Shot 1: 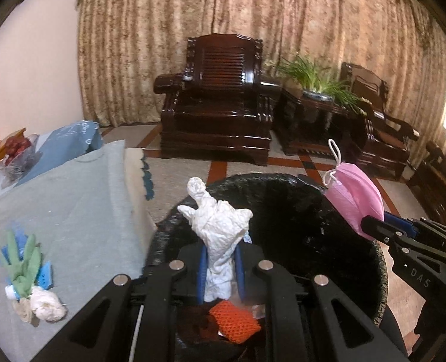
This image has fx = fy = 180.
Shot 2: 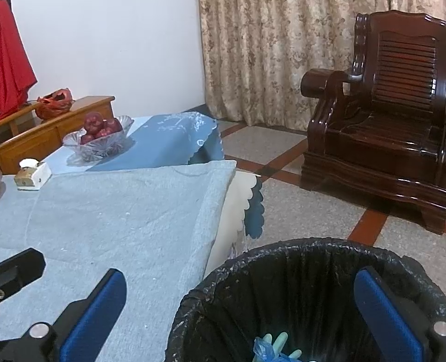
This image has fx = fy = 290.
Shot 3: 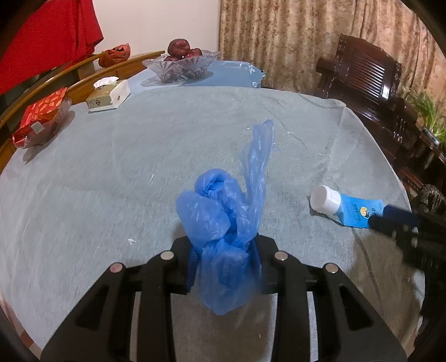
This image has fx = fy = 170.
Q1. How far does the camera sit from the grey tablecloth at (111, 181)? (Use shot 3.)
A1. 19 centimetres

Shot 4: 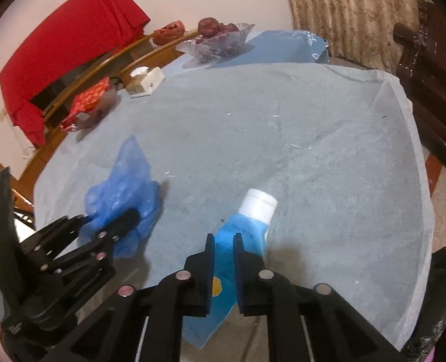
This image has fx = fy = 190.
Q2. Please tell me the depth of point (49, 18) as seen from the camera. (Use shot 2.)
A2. 146 centimetres

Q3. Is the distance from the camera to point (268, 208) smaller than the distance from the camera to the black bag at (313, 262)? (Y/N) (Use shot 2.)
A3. N

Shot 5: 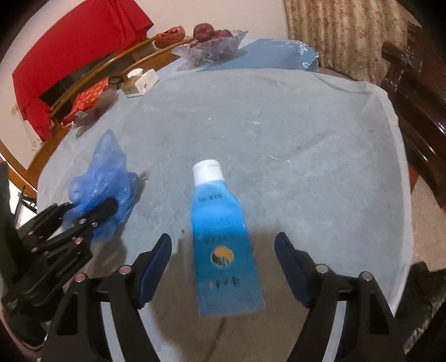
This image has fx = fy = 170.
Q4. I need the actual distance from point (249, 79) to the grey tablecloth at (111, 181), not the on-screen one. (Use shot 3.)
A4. 54 centimetres

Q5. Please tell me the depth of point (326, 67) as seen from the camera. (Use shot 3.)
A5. 80 centimetres

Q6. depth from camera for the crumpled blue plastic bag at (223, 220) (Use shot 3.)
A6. 9 centimetres

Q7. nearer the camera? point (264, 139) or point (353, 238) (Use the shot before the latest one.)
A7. point (353, 238)

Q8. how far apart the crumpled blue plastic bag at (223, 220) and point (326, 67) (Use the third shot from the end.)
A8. 127 centimetres

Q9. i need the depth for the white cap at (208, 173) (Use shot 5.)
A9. 15 centimetres

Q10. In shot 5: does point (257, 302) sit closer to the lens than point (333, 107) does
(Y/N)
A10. Y

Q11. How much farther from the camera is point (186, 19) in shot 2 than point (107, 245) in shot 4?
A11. 227 centimetres

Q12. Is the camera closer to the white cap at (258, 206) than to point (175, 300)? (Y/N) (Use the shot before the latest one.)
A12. N

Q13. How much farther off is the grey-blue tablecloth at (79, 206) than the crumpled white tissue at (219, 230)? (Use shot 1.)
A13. 18 centimetres

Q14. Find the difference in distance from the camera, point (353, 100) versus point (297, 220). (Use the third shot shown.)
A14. 87 centimetres

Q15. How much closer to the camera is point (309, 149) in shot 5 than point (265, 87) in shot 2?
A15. 220 centimetres

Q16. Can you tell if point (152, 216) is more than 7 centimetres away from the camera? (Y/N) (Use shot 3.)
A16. Y

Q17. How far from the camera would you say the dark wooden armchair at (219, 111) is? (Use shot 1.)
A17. 121 centimetres

